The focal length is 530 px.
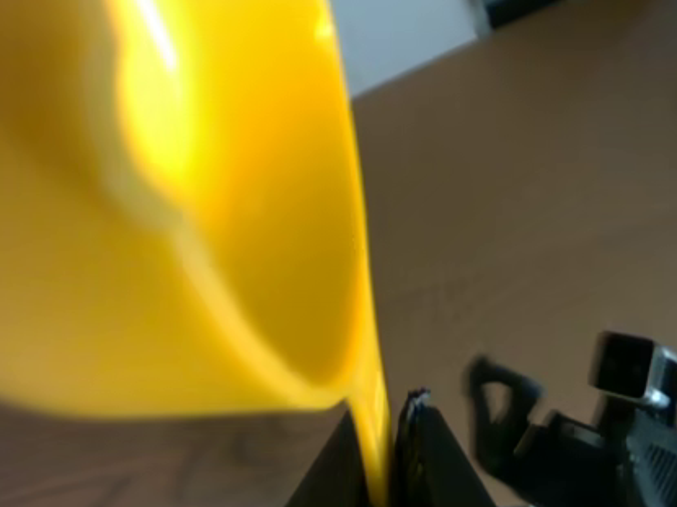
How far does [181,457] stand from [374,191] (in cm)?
64.8

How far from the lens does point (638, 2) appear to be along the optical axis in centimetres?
78.0

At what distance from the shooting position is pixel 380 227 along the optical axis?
1022 mm

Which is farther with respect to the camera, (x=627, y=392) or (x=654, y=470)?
(x=627, y=392)

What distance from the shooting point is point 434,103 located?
971 mm

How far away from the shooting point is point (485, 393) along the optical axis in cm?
31.7

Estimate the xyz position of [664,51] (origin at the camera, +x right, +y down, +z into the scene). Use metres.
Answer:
(0.504, -0.313, 0.762)

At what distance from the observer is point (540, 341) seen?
88.0 cm

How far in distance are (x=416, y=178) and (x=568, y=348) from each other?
0.405 m

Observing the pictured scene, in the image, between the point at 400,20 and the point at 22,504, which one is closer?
the point at 22,504

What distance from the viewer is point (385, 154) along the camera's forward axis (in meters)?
1.023

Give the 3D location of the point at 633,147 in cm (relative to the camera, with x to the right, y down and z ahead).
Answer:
(46.7, -16.8, 78.9)

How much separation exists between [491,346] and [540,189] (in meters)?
0.288

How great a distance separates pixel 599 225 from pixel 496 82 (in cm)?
30.7

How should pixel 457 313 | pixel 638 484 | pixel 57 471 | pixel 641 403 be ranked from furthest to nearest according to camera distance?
1. pixel 457 313
2. pixel 57 471
3. pixel 641 403
4. pixel 638 484

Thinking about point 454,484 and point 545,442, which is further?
point 545,442

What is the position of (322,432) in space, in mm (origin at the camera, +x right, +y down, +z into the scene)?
(-20, 245, 732)

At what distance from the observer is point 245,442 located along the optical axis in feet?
1.930

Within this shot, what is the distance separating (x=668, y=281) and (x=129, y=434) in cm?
76.1

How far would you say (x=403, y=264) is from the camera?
3.274 ft

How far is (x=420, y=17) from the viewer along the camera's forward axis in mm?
883

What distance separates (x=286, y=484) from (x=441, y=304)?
1.497ft

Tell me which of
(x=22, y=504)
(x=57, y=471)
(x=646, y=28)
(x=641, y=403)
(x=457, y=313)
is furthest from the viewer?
(x=457, y=313)
